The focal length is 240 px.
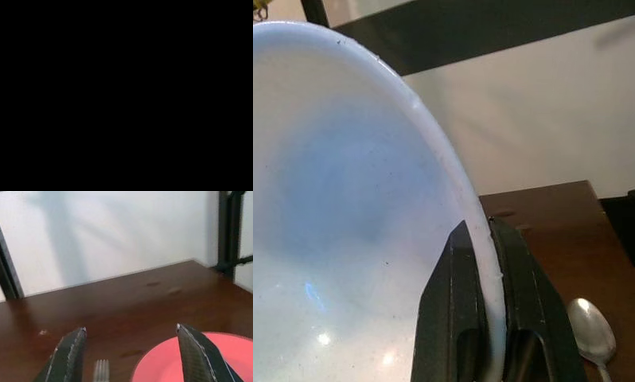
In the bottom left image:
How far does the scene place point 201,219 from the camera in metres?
0.940

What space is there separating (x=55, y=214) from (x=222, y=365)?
87.8cm

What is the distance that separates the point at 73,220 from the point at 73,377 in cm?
85.8

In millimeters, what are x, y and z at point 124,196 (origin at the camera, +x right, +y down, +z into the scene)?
(-6, -318, 857)

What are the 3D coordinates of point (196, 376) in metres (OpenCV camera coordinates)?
(0.025, 0.032, 0.084)

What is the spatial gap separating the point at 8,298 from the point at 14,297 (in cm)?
2.0

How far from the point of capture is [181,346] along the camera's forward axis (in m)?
0.102

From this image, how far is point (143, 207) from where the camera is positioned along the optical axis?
88.7cm

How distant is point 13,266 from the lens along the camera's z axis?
80.4 centimetres

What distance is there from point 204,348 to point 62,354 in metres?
0.050

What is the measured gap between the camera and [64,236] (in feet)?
2.910

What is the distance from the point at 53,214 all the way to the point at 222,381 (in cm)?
88.4

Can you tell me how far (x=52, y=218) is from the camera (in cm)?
85.7

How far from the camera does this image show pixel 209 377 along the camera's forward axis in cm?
7.3

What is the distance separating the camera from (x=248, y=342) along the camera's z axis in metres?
0.322

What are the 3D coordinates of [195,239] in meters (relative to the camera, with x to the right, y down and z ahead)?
(0.274, -0.187, 0.973)

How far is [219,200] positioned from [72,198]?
51.0cm

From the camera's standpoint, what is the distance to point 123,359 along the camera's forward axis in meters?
0.345
